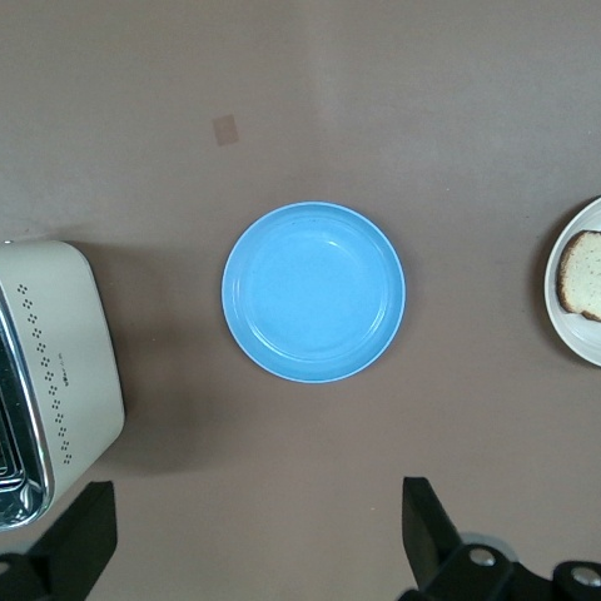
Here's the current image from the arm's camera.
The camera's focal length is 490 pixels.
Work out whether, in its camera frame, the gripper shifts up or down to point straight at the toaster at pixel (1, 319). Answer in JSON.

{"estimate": "up"}

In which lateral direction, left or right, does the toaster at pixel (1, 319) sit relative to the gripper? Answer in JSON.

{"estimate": "left"}

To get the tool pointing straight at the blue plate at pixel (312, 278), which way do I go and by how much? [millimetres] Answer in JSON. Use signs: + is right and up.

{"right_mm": 31, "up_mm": 59}

